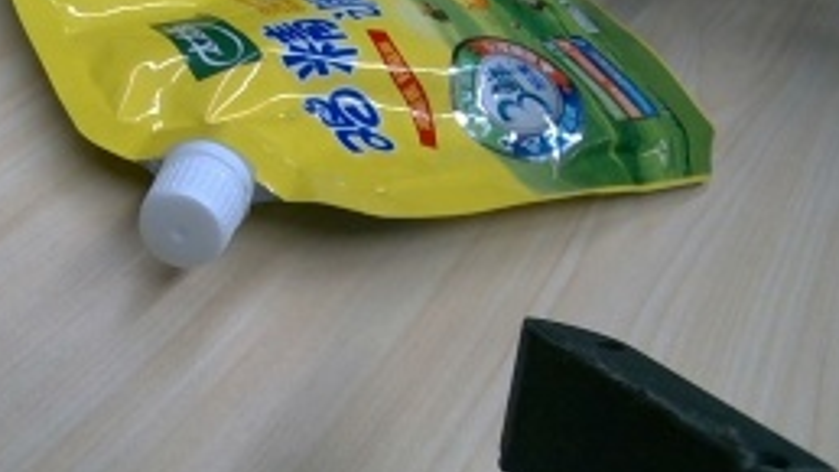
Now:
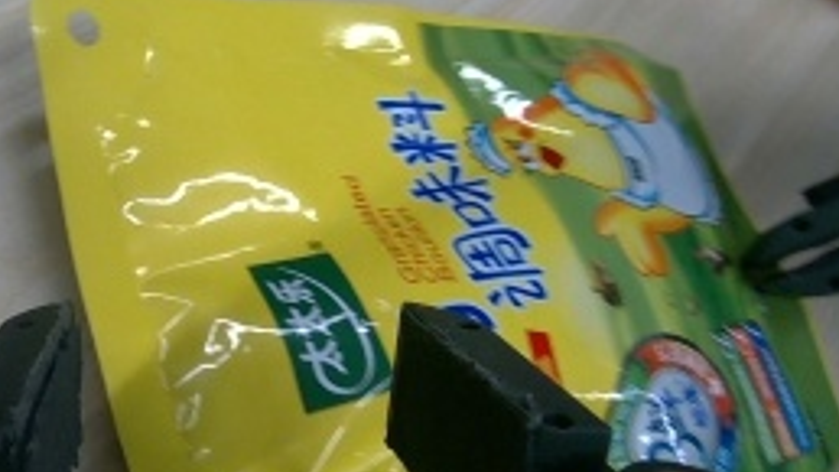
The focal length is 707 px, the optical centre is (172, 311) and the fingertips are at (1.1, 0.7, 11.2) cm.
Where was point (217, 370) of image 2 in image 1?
[134, 73]
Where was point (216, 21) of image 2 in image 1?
out of view
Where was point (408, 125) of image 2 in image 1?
out of view
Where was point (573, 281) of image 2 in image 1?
[405, 8]
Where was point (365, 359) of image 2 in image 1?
[236, 46]
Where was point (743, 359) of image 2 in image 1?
[570, 56]
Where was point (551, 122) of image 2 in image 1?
out of view
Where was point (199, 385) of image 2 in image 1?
[120, 80]
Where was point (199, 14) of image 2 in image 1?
out of view
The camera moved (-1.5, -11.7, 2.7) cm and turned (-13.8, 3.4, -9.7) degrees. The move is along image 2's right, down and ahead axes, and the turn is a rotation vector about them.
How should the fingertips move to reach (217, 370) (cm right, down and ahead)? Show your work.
In image 1: (134, 73)
Lens distortion: small
Corrected for the turn = (134, 73) rotated by (13.8, -3.4, 9.7) degrees = (146, -146)
Parallax in y = -146 - 370 = -516 px
Pixels from centre = -146 - 311 = -457 px
Depth = (focal length · move down - pixels from centre · move ahead) / parallax = (707 · (-11.7) - (-457) · 2.7) / (-516) = (-8271.9 - (-1233.9)) / (-516) = -7038 / (-516) = 13.6 cm
Right of the camera = (x - centre x) · depth / focal length = (217 - 172) · 13.6 / 707 = 0.9 cm
Down from the camera = (y - centre y) · depth / focal length = (370 - 311) · 13.6 / 707 = 1.1 cm
From the fingertips = (right, down, depth) - fingertips = (0.9, 1.1, 13.6) - (1.1, 0.7, 11.2) = (-0.2, 0.4, 2.4) cm
If I closed now, would that point be between the fingertips? no
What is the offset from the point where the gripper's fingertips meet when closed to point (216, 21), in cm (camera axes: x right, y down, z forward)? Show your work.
In image 1: out of view, so can't triangulate
Depth by eye ≈ 16.4 cm
Right of the camera = (x - centre x) · depth / focal length = (216 - 172) · 16.4 / 707 = 1.0 cm
Down from the camera = (y - centre y) · depth / focal length = (21 - 311) · 16.4 / 707 = -6.7 cm
From the fingertips = (right, down, depth) - fingertips = (1.0, -6.7, 16.4) - (1.1, 0.7, 11.2) = (-0.1, -7.4, 5.2) cm
If I closed now, would that point be between the fingertips? no
